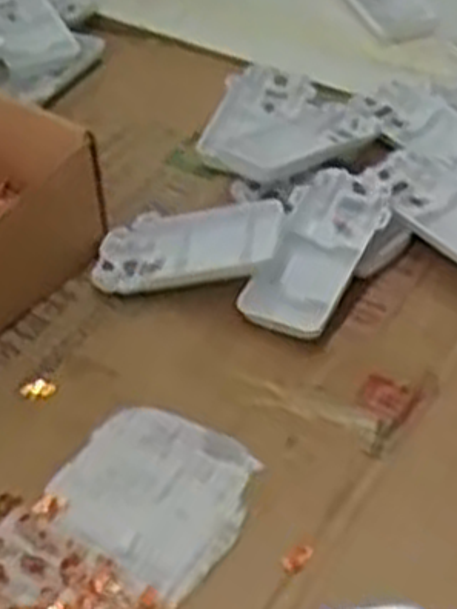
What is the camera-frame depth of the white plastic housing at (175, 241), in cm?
60.8
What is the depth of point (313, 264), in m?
0.592
